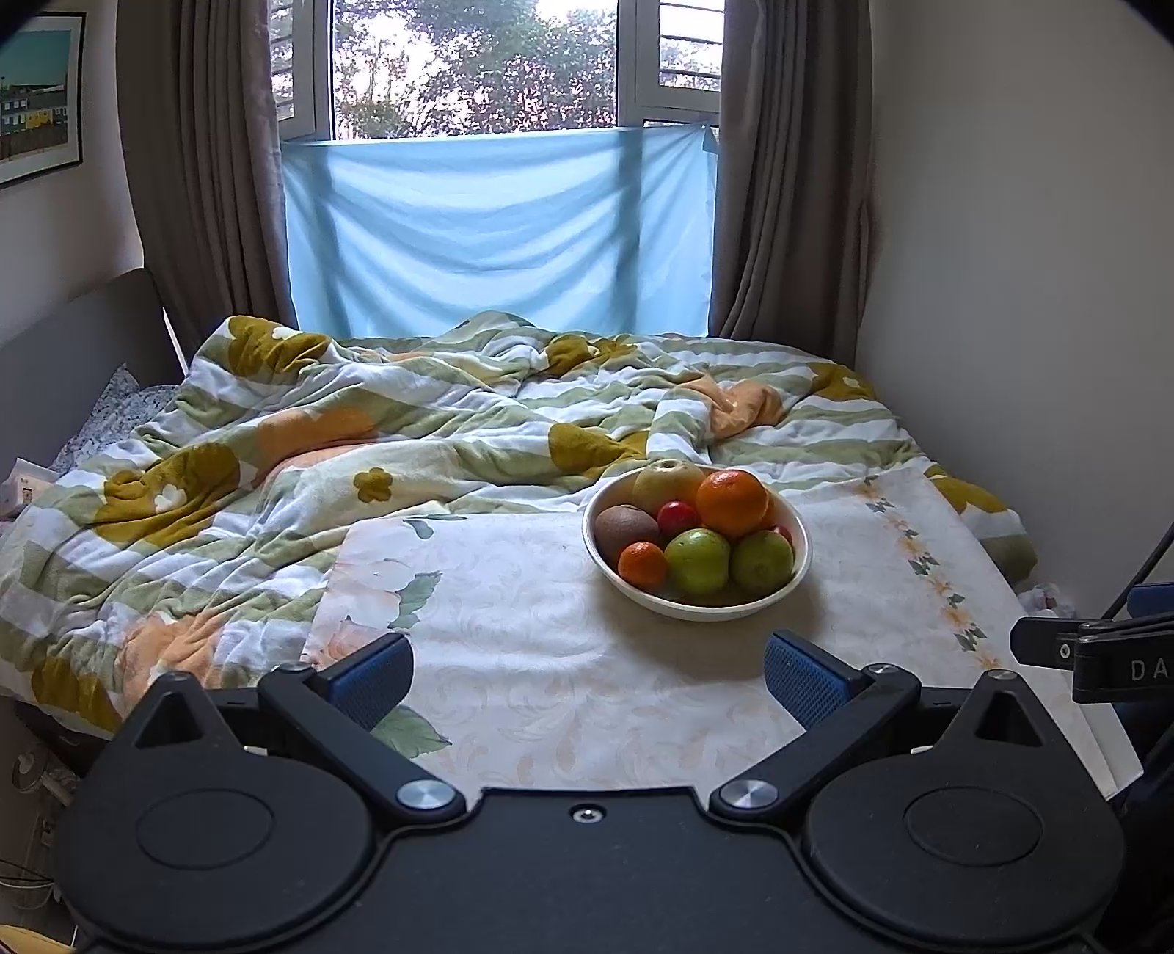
gripper aperture needed for the orange at (731, 498), in inches? A rough figure will do.
2 inches
